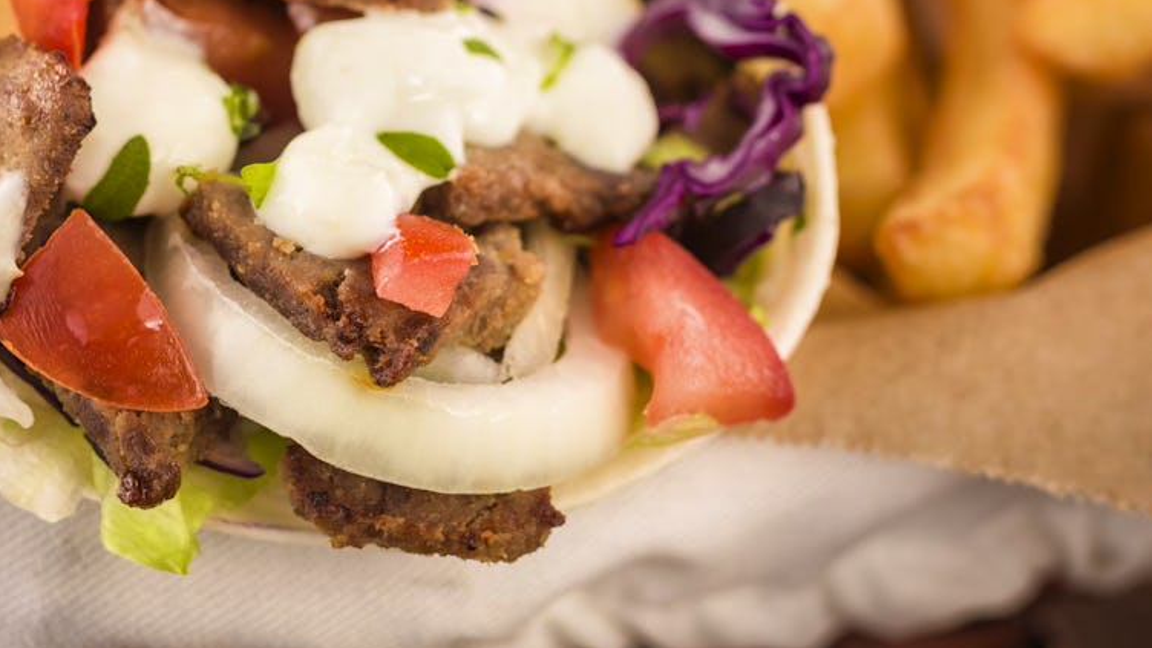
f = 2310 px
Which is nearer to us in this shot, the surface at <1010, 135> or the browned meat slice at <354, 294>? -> the browned meat slice at <354, 294>
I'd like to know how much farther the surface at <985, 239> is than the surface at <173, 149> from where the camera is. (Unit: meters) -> 0.038 m
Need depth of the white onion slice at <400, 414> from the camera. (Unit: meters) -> 0.211 m
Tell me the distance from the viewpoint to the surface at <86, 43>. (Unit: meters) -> 0.227 m
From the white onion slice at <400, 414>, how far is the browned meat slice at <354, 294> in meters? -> 0.012 m
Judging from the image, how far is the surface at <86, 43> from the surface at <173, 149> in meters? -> 0.016 m
